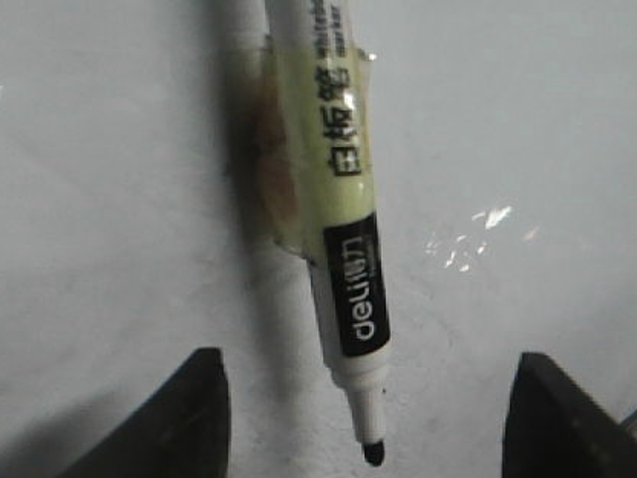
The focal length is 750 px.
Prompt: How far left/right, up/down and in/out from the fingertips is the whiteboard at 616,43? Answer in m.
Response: 0.086 metres to the right, 0.027 metres up and 0.164 metres forward to reach the whiteboard at 616,43.

